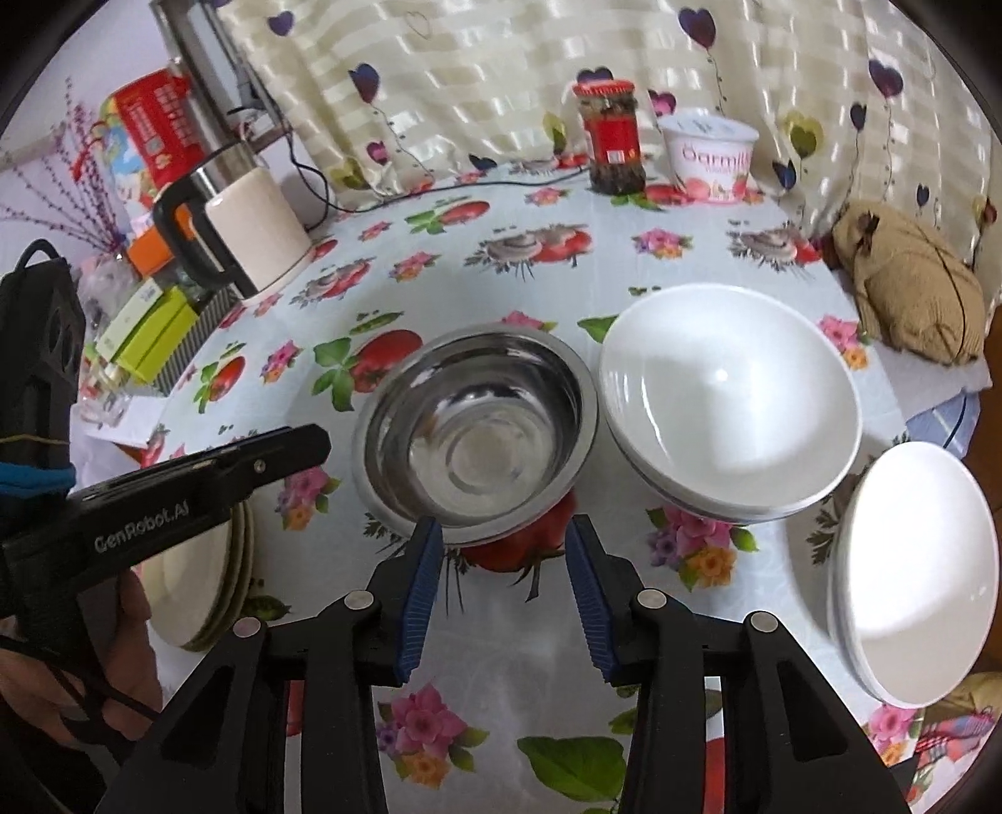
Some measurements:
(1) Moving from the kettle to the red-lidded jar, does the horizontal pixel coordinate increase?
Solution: Yes.
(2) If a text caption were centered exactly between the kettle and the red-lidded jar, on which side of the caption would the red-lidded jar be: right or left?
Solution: Right.
